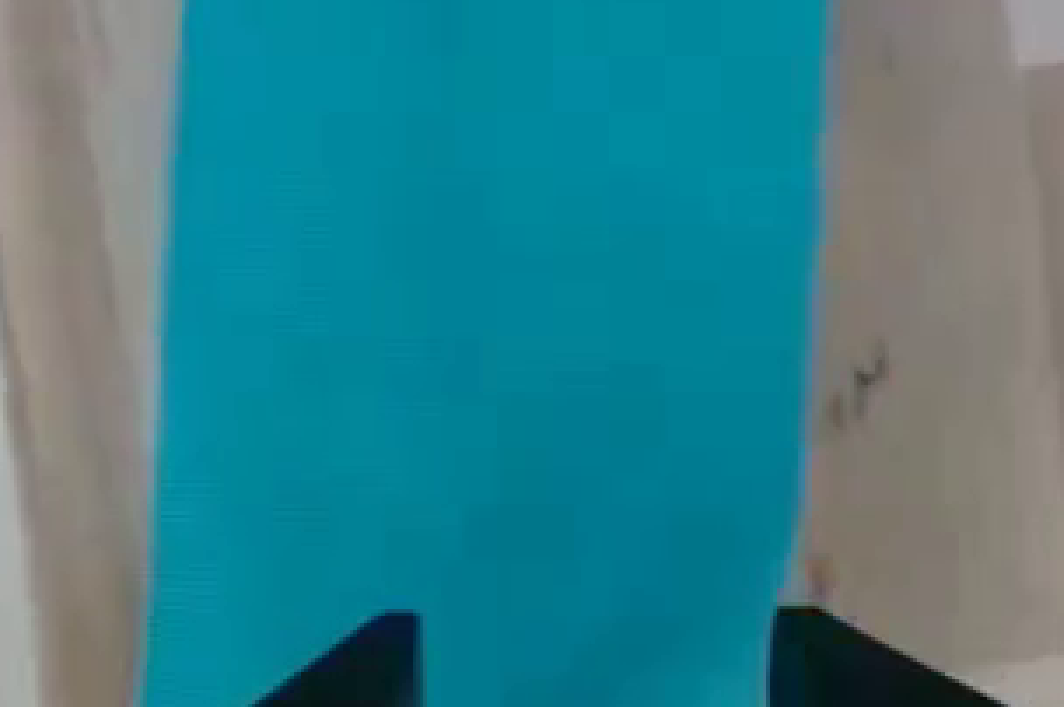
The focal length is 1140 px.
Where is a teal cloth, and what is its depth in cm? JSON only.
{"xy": [502, 96], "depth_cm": 19.2}
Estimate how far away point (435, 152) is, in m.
0.191
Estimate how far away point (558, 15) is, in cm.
19.2
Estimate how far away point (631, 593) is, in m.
0.192
